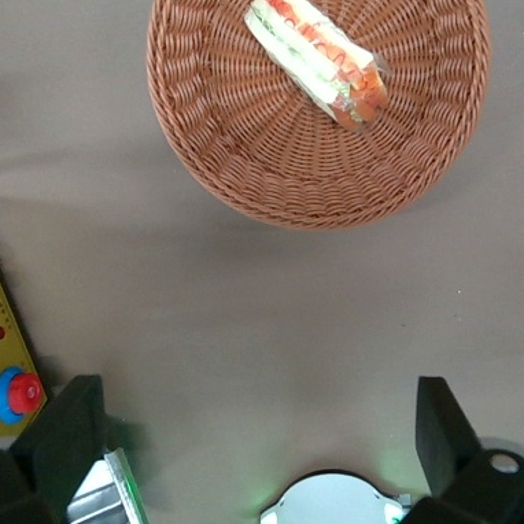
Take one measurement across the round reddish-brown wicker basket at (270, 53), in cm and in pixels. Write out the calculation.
Real size ≈ 28.8 cm
Edges: (148, 53), (487, 53)
Size in pixels = 487 - 148 = 339 px
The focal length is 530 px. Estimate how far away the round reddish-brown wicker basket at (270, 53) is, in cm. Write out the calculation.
Depth = focal length * real size / size in pixels = 530 * 28.8 / 339 = 45.0 cm
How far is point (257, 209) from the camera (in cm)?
49.8
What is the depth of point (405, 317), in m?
0.606
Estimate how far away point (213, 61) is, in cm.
49.6
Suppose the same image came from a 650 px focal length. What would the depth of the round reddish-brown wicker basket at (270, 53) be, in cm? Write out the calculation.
Depth = focal length * real size / size in pixels = 650 * 28.8 / 339 = 55.2 cm
